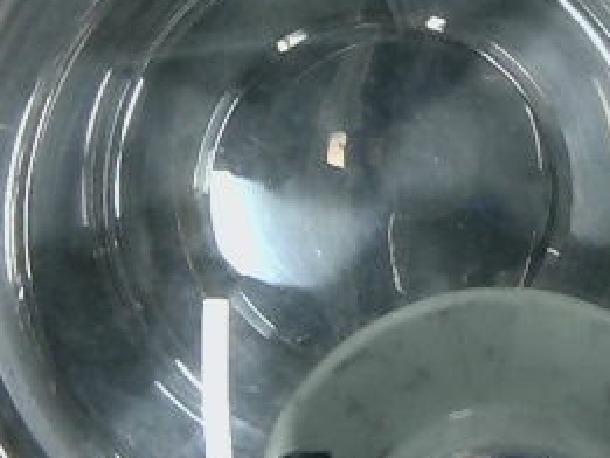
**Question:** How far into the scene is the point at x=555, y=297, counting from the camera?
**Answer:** Maybe 154 mm.

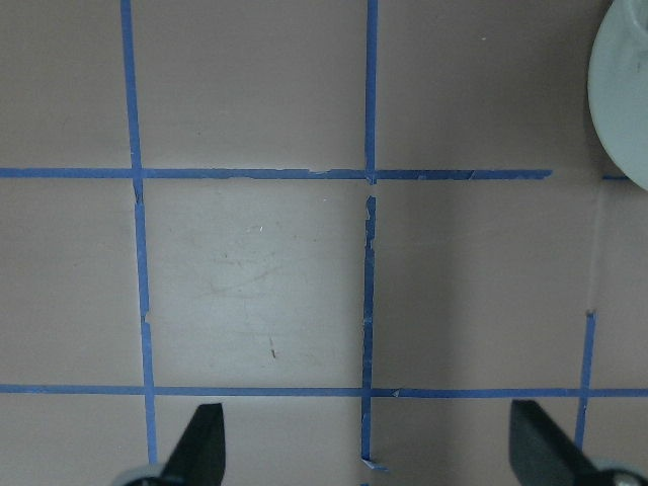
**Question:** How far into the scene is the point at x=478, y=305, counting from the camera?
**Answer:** Maybe 500 mm.

